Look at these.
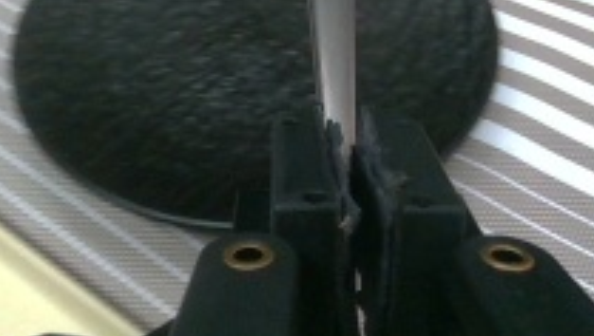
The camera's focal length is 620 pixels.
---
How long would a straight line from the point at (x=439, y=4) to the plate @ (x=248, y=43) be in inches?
3.5 in

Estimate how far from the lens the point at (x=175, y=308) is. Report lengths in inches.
8.5 in

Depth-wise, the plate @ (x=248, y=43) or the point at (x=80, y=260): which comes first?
the point at (x=80, y=260)

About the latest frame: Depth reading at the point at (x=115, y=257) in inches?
8.9 in

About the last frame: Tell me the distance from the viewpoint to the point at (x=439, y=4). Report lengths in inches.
10.9 in

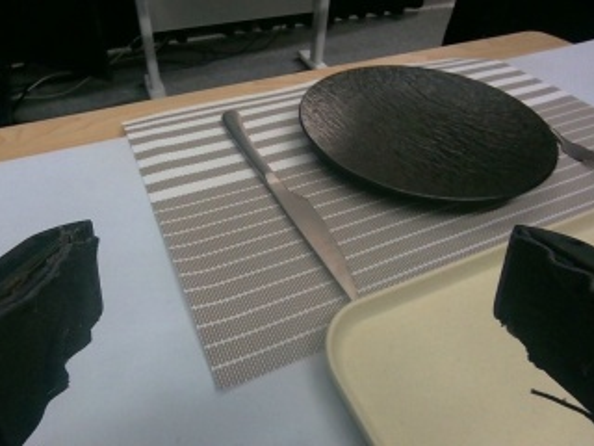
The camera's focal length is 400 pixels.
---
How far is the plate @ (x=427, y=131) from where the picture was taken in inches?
14.5 in

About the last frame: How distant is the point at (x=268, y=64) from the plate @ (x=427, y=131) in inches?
66.6 in

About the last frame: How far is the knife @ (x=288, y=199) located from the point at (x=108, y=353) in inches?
6.2 in

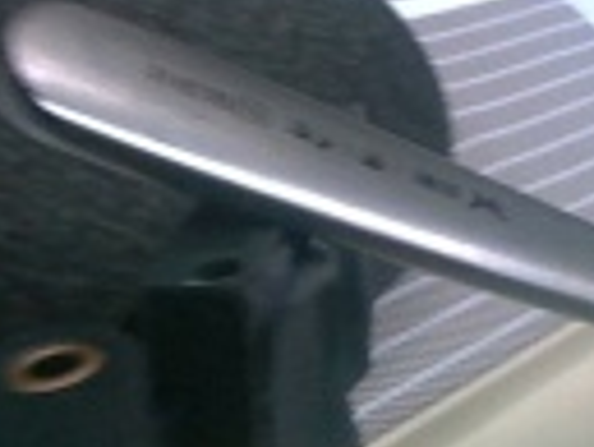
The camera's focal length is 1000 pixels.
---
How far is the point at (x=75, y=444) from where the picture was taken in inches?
2.7 in

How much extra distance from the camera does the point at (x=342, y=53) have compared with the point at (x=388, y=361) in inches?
2.2 in

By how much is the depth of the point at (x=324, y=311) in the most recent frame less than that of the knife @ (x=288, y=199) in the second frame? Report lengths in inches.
8.3 in

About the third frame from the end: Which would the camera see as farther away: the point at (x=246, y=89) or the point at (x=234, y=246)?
the point at (x=246, y=89)

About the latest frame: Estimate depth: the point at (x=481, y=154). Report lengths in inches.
13.0 in

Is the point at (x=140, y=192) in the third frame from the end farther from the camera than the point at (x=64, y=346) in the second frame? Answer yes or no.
yes

